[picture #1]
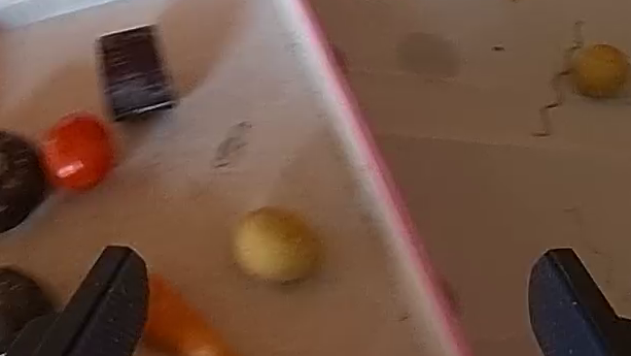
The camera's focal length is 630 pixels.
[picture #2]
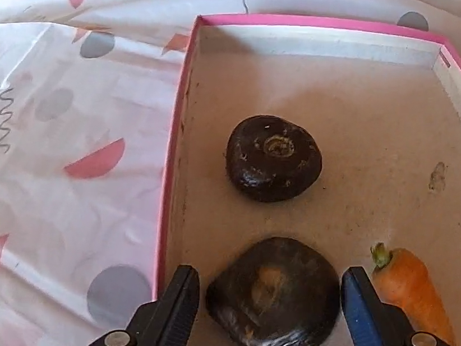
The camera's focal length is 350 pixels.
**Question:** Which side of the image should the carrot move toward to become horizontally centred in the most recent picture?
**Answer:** Left.

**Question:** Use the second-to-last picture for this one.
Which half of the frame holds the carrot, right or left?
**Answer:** Left.

